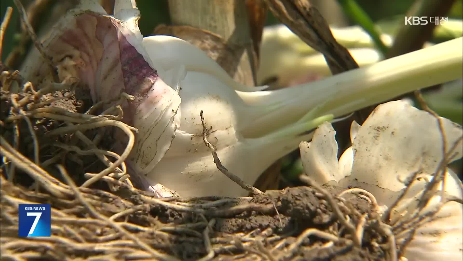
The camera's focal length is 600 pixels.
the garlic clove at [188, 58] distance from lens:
133 mm
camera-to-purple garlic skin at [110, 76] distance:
124 mm
